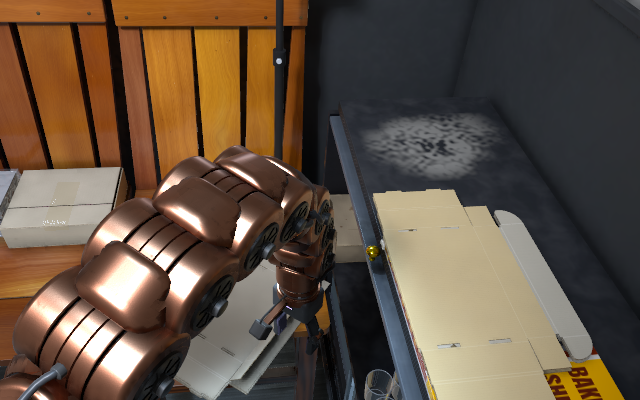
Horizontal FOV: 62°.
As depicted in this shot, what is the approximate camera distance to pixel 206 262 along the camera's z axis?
0.396m

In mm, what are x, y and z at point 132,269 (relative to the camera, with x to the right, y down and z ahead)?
(-134, 50, 380)

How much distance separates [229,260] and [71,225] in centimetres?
96.1

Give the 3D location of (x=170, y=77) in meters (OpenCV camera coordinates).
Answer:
(-0.356, -0.292, 1.268)

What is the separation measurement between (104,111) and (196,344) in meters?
0.630

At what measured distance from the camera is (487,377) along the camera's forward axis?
0.692 m

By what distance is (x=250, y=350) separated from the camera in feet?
3.545

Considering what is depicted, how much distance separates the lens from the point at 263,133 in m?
1.389

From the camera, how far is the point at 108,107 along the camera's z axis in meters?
1.312

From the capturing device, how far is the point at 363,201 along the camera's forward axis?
3.347 ft

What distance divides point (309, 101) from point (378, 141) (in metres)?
0.416

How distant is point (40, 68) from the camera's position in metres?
1.235

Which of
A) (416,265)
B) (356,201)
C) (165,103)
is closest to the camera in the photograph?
(416,265)

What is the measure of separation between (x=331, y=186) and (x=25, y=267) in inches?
29.37

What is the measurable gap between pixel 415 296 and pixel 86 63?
37.21 inches

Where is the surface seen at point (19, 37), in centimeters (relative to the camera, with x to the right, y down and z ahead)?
(-70.4, -38.1, 124.7)

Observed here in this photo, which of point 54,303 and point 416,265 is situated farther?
point 416,265

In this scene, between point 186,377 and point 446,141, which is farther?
point 446,141

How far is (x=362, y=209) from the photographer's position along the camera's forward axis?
1003mm

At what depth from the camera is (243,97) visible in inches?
56.51

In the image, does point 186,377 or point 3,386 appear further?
point 186,377

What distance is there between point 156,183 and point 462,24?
908 millimetres

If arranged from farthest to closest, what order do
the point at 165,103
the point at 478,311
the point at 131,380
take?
the point at 165,103, the point at 478,311, the point at 131,380
